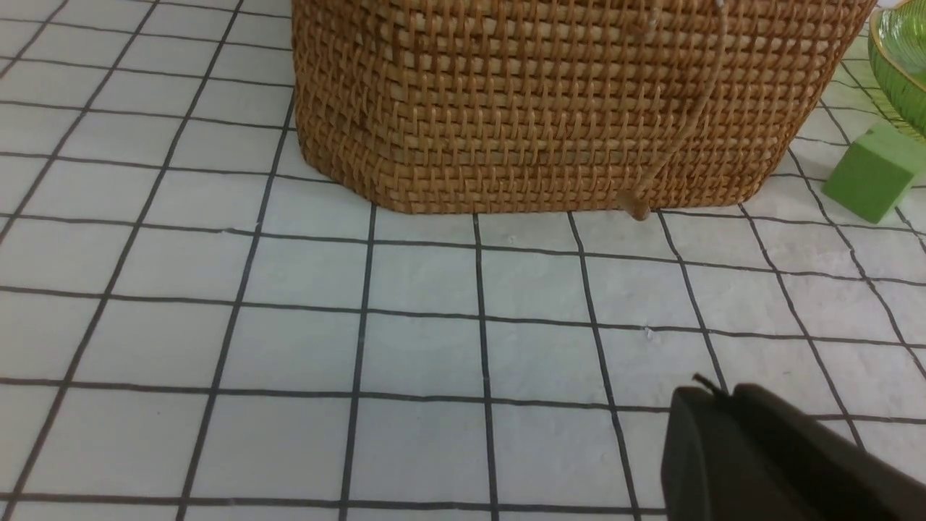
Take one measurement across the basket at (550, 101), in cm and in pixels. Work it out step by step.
True size ≈ 24.8 cm
Edges: (295, 109), (812, 109)
Apparent size = 812 − 295 = 517 px
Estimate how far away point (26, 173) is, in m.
0.30
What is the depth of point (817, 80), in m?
0.30
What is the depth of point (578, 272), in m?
0.30
